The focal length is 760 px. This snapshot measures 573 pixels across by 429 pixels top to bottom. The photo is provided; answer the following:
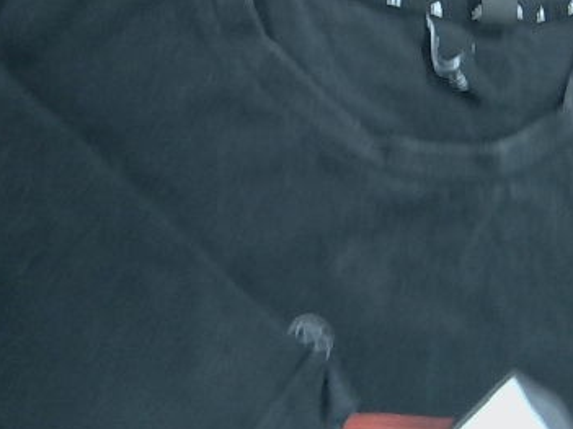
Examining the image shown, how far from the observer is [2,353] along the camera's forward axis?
0.755 feet

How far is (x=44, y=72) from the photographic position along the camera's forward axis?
0.840ft

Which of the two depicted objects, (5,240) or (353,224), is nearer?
(5,240)

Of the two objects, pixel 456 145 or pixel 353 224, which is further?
pixel 456 145

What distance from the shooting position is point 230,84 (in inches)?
10.92

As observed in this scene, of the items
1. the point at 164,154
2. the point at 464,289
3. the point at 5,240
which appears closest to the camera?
the point at 5,240

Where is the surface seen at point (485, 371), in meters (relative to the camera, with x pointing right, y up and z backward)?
(0.073, -0.057, -0.284)

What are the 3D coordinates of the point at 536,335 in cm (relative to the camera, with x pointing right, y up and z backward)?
(9.6, -4.6, -29.5)

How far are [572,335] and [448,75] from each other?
114mm

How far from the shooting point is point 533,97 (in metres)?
0.327

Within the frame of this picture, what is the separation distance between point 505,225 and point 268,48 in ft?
0.384

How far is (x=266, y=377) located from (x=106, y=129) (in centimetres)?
9.9

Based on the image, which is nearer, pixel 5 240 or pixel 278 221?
pixel 5 240

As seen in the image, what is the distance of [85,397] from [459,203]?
154mm

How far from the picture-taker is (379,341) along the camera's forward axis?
0.272 metres

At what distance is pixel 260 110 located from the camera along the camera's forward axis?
0.278m

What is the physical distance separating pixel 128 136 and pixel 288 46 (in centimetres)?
7.4

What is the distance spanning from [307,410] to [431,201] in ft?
0.303

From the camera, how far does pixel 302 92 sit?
28.4cm

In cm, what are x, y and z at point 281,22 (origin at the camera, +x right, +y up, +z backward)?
(-0.2, 7.6, -29.4)

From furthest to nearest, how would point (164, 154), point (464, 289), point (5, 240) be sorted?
1. point (464, 289)
2. point (164, 154)
3. point (5, 240)

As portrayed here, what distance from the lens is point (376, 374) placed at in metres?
0.269

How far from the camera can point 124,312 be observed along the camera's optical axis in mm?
245
